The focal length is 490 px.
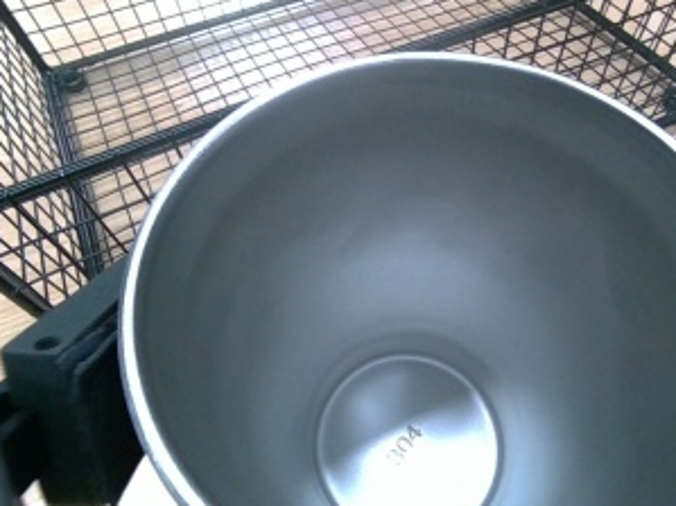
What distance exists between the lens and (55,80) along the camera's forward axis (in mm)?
302

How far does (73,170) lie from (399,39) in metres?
0.24

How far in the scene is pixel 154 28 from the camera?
1.080 feet

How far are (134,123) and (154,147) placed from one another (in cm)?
17.0

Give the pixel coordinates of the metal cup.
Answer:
[446,317]

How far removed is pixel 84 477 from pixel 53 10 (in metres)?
0.38

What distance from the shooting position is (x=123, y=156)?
0.12m

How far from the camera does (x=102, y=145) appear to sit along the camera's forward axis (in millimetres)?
268

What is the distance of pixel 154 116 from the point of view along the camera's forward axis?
27.7 centimetres

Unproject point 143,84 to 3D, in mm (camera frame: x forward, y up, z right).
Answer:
(294, 98, -112)

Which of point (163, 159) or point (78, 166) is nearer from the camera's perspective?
point (78, 166)

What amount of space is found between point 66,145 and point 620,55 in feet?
1.04

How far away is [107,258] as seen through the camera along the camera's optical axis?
229 mm

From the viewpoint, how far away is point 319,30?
0.32m

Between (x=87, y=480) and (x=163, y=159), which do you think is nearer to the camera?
(x=87, y=480)

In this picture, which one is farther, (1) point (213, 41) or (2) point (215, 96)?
(1) point (213, 41)

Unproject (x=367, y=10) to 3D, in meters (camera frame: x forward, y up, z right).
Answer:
(0.323, 0.162, 0.020)

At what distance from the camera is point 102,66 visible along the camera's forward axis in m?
0.31
